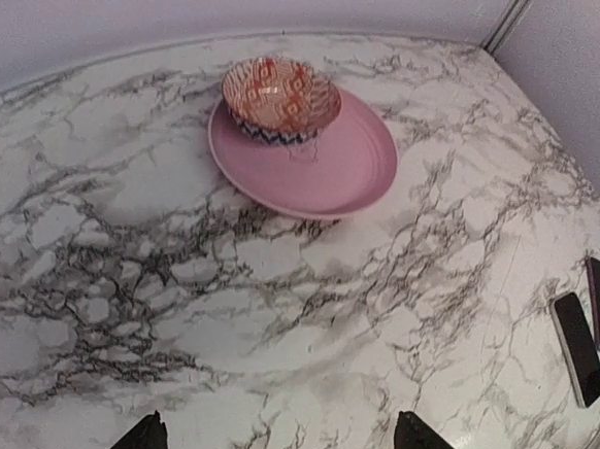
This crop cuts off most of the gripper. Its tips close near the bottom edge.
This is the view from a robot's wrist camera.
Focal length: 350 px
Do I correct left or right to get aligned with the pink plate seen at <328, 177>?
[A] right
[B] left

A

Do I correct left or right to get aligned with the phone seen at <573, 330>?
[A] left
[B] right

B

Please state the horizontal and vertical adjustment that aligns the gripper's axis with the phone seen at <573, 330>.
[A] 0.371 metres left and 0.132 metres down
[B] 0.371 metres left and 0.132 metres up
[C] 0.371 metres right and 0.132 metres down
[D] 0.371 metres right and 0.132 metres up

C

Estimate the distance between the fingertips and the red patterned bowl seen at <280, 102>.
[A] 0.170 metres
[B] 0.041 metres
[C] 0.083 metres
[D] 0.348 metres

D

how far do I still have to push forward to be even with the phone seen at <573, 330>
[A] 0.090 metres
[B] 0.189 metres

B

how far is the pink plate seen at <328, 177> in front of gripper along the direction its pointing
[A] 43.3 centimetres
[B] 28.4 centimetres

B

